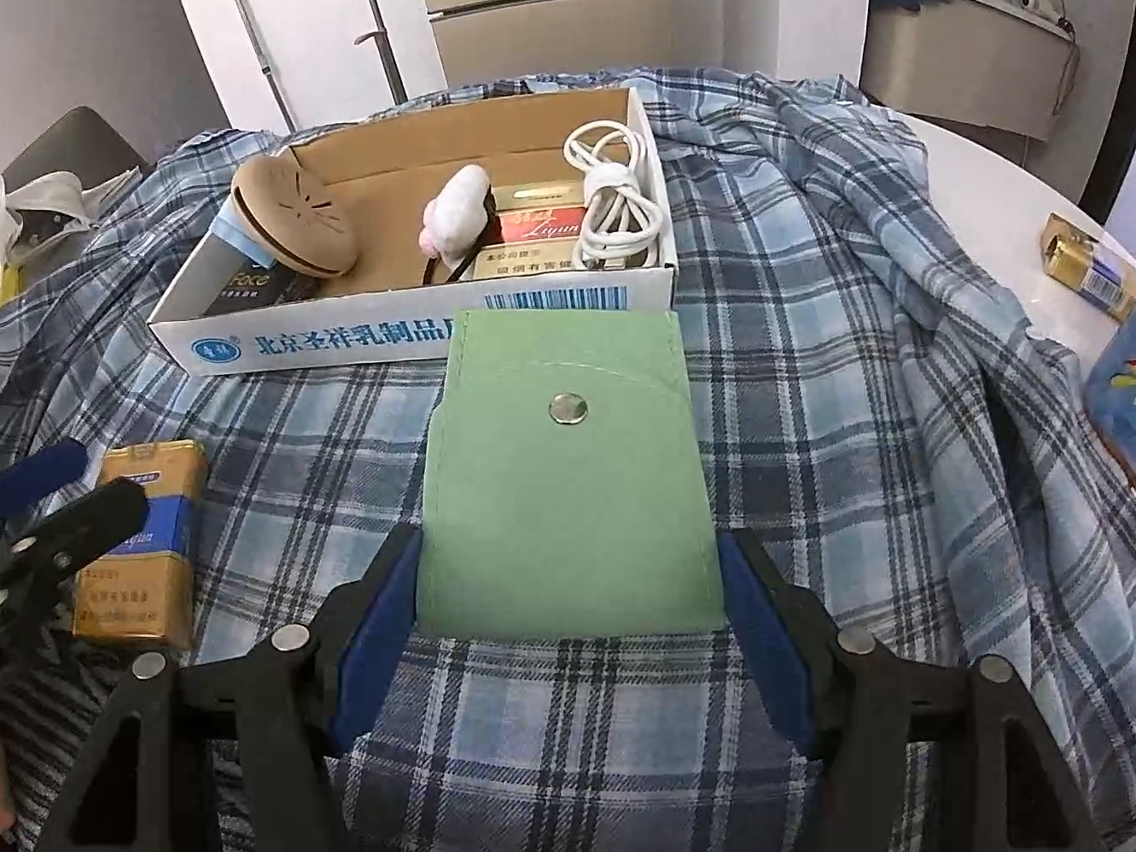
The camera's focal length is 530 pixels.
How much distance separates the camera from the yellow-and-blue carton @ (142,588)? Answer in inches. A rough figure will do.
5 in
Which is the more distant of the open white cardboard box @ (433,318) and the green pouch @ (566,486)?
the open white cardboard box
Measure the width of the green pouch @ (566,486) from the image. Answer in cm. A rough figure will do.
7 cm
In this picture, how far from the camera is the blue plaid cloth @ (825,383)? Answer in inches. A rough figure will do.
7 in
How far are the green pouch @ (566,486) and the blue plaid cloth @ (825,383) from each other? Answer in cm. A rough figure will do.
11 cm
